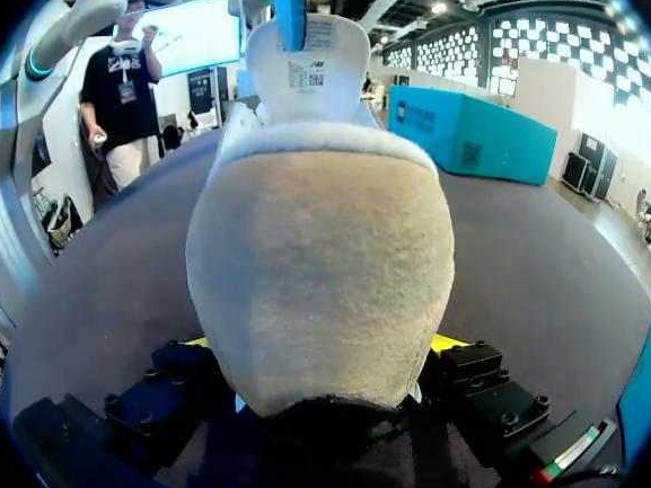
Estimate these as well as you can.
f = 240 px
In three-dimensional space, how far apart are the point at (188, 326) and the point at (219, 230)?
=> Somewhere around 12.3 centimetres.
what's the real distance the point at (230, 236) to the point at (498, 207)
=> Around 34.2 centimetres, point to point.
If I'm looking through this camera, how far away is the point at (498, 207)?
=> Somewhere near 26.5 centimetres.
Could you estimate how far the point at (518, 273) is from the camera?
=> Roughly 16.7 centimetres from the viewpoint.
